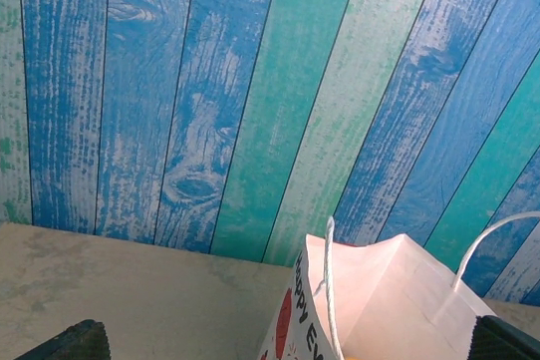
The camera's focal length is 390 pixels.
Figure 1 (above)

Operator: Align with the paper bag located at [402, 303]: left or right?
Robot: right
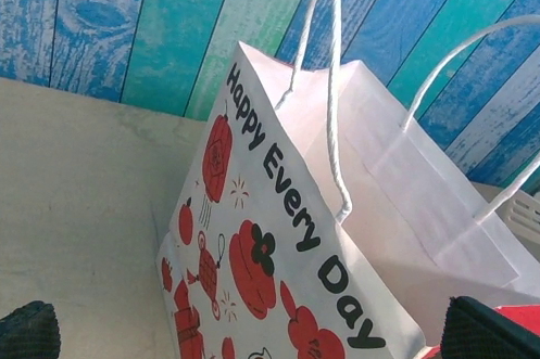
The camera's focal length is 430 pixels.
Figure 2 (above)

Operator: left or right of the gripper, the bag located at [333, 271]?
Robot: right
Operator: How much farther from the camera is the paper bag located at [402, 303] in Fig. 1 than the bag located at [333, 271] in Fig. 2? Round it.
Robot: 19 cm
